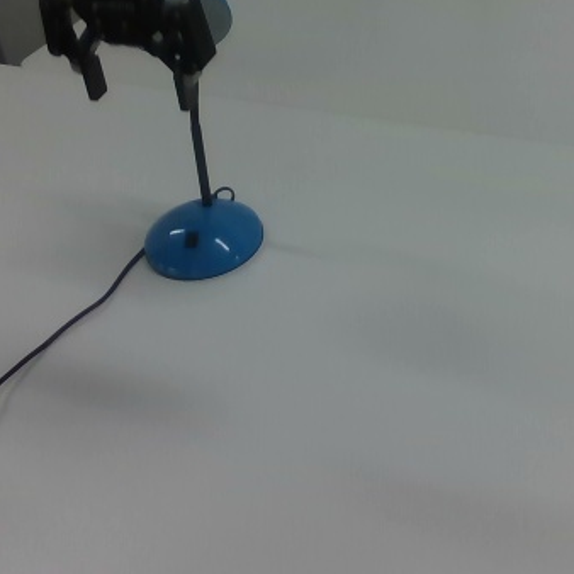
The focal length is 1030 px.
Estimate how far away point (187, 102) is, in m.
0.90
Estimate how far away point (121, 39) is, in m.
0.88
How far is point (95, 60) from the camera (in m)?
0.92
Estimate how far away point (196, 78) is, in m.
0.89
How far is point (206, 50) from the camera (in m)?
0.87
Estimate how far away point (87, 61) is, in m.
0.91
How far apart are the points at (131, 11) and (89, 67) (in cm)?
8.7
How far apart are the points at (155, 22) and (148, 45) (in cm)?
2.0
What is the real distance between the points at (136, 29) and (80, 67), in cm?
9.1
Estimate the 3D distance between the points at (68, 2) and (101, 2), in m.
0.07
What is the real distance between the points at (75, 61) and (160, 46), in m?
0.09
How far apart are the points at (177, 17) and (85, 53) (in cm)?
10.8
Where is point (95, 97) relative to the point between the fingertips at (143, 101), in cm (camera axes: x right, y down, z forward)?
-4.4, -0.3, 0.5
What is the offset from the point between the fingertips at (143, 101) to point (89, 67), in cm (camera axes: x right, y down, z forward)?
-4.6, -2.9, -1.0
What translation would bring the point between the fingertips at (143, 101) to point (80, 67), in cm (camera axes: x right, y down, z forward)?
-5.5, -3.0, -0.7
